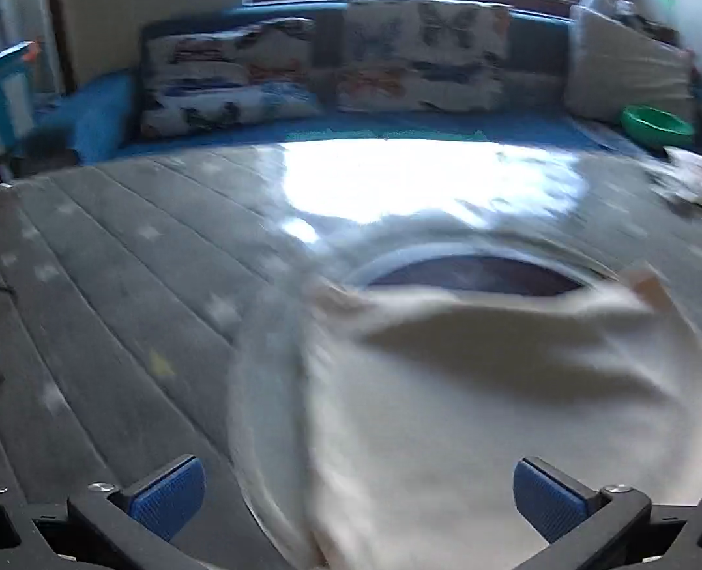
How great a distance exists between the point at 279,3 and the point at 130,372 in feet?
5.670

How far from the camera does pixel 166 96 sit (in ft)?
4.743

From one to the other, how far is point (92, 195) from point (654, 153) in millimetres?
1625

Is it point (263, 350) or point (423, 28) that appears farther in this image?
point (423, 28)

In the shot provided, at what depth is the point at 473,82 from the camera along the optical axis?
1.583 metres

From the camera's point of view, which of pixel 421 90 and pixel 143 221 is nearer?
pixel 143 221

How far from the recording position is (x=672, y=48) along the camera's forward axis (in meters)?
1.557

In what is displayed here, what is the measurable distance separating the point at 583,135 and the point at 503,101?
33.5cm

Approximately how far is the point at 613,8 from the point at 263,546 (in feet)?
7.271

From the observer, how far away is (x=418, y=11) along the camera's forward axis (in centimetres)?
149.6

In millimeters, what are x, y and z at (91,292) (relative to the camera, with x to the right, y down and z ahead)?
(-197, 1, 332)

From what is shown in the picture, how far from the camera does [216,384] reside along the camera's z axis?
26.3 cm

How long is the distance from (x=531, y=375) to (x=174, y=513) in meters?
0.218

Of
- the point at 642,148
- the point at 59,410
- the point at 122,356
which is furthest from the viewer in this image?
the point at 642,148

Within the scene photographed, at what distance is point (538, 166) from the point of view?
50.0 cm

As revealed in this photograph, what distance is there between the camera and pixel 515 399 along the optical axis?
25.4cm

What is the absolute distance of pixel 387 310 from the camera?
302 millimetres

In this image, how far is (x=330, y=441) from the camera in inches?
9.16

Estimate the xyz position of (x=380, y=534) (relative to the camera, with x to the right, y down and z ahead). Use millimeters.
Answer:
(13, 110, 194)

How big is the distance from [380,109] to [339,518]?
156.2 centimetres

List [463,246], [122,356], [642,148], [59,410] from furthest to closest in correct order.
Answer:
1. [642,148]
2. [463,246]
3. [122,356]
4. [59,410]

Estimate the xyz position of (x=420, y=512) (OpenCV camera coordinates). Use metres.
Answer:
(0.032, 0.103, 0.202)
